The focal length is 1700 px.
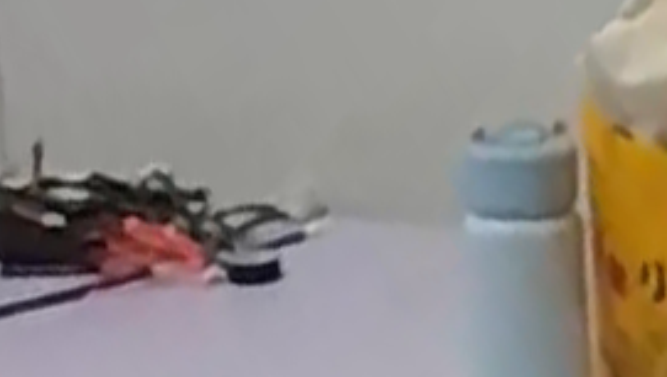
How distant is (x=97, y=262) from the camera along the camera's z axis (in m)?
1.277

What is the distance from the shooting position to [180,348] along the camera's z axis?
1213mm

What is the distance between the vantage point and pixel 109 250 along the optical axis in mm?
1290

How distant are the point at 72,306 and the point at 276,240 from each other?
0.223m

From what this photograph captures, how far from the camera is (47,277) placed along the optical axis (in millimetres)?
1247

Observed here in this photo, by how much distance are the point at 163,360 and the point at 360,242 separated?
0.214 m

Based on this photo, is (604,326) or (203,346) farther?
(203,346)

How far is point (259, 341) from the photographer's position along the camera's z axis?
1251mm

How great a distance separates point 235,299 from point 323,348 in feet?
0.252

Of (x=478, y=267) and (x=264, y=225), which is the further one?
(x=264, y=225)

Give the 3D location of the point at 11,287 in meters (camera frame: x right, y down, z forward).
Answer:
(-0.229, 0.070, 1.214)

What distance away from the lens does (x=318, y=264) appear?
1.317 m

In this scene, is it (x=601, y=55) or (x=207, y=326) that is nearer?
(x=601, y=55)

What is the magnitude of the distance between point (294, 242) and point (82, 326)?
9.30 inches

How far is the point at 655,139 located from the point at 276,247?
23.61 inches

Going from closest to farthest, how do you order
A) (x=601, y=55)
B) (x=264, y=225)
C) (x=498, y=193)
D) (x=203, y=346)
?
1. (x=601, y=55)
2. (x=498, y=193)
3. (x=203, y=346)
4. (x=264, y=225)

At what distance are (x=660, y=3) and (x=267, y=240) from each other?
1.973 feet

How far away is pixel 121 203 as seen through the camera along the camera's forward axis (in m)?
1.329

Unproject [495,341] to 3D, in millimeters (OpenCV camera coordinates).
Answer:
(88, 83, 918)

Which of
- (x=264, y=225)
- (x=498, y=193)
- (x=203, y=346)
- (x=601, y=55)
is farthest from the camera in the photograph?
(x=264, y=225)

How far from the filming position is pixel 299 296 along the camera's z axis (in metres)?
1.281

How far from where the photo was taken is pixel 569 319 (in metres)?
0.897

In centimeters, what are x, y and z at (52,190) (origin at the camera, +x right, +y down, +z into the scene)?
(-21.8, 0.2, 133.0)
